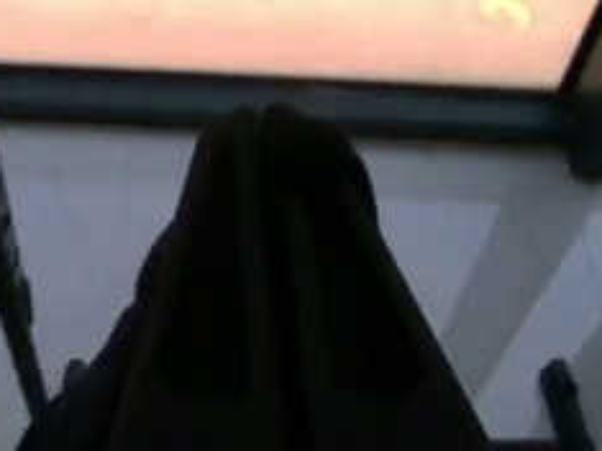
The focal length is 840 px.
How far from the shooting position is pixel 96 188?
4.017 ft

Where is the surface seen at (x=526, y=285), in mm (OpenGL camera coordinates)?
(312, -81, -1246)

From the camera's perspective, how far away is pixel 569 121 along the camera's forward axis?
1355 mm

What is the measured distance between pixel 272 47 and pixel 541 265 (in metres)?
0.520

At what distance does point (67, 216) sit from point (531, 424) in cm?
68.2

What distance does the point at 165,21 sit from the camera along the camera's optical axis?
1.302m

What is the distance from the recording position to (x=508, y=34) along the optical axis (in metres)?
1.358

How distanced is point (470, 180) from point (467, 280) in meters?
0.175

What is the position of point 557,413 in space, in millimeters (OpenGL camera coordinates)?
(319, -236, -1140)

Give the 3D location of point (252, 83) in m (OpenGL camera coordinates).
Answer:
(-0.079, 0.228, -1.328)

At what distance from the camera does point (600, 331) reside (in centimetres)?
122.0

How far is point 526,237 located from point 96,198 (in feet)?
2.081

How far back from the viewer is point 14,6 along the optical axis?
1.259 meters

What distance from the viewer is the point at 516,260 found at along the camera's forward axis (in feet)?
4.147

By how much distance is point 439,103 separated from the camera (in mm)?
1343

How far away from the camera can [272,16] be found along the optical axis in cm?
131.6
